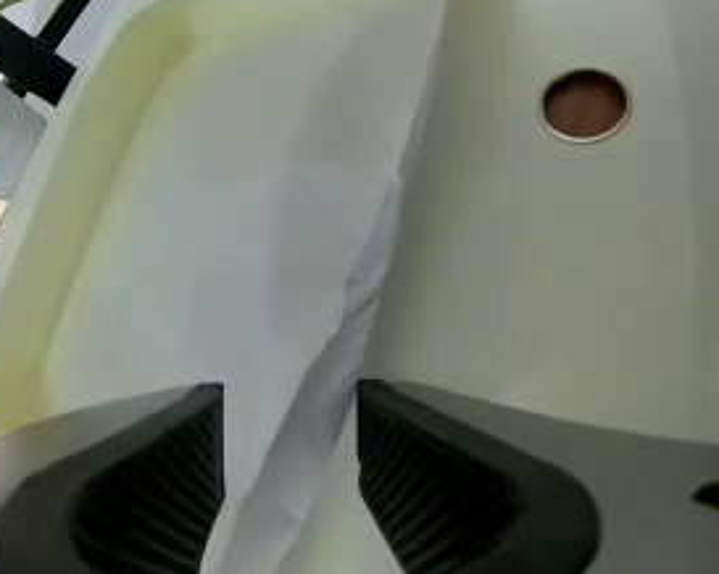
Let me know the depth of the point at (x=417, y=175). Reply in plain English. The distance from the camera to the point at (x=417, y=175) is 12.9cm.
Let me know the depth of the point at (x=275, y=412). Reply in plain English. The distance from the camera to the point at (x=275, y=412) is 13.9cm.
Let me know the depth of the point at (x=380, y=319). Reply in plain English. The distance from the camera to the point at (x=380, y=319) is 12.6cm.
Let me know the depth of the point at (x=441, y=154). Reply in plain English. The distance from the camera to the point at (x=441, y=154) is 12.7cm.
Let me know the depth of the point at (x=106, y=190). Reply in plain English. The distance from the camera to the point at (x=106, y=190) is 20.5cm.
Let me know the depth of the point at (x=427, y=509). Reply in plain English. The distance from the camera to the point at (x=427, y=509) is 7.9cm.
